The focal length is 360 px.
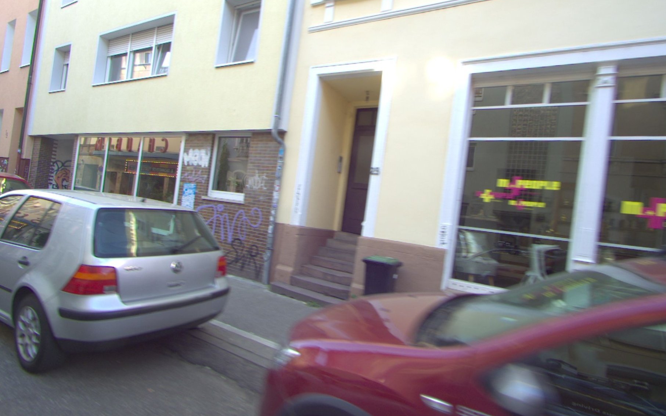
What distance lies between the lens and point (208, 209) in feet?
25.4

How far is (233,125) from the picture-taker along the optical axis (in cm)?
738

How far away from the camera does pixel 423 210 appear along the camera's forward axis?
5.42m

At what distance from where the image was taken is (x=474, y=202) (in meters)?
9.48

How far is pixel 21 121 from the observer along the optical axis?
13275 mm

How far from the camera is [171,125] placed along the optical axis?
332 inches

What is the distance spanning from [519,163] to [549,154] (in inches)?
26.9

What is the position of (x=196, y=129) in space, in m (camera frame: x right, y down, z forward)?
(-2.99, -1.65, 7.96)

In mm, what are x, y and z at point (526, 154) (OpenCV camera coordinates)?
(4821, -1277, 9127)

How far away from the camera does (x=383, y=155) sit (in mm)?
5837

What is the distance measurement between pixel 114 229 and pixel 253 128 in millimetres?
3855

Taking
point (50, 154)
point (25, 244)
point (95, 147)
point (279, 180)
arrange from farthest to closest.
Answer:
point (50, 154)
point (95, 147)
point (279, 180)
point (25, 244)

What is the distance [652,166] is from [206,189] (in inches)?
403

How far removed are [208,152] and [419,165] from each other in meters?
4.71

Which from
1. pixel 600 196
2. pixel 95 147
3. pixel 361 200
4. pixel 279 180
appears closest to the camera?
pixel 600 196

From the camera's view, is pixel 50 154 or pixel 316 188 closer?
pixel 316 188

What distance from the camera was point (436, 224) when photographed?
17.5 feet

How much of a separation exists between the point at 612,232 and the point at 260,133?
26.2 feet

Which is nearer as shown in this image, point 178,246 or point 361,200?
point 178,246

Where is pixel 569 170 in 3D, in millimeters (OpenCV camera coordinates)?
(5594, -844, 8657)

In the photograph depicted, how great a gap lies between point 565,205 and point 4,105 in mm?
19133

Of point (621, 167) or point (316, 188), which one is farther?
point (621, 167)

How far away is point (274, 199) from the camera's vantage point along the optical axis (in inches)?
266
